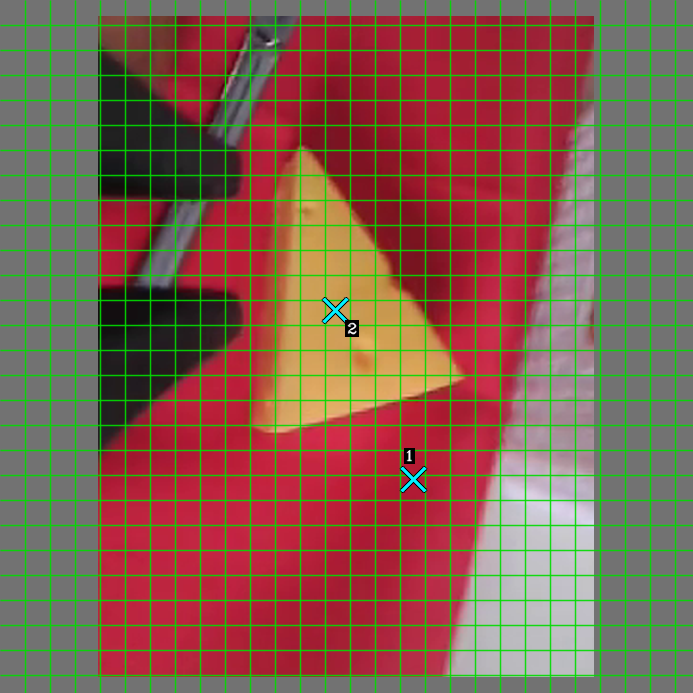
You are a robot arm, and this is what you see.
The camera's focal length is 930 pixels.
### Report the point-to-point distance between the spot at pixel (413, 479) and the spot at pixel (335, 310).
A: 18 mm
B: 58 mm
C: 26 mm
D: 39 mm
B: 58 mm

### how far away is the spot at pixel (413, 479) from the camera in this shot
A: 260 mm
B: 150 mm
A: 260 mm

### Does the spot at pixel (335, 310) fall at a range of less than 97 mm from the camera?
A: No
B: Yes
A: No

